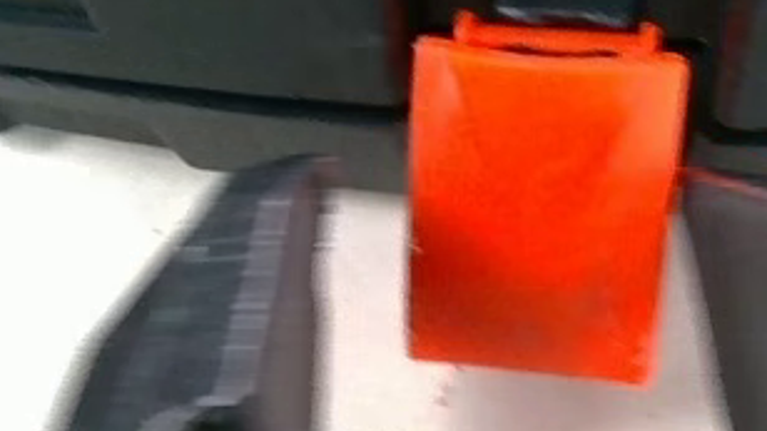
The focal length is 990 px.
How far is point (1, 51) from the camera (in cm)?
13.4
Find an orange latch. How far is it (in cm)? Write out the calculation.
Pixel: (544, 130)
Edge pixels: (528, 369), (554, 29)
Size in the image = sqrt((554 - 528)^2 + (369 - 29)^2) = 341 px
Actual size ≈ 3.8 cm
Distance = focal length * actual size / size in the image = 990 * 3.8 / 341 = 11.0 cm
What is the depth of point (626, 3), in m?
0.110
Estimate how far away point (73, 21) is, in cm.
12.6
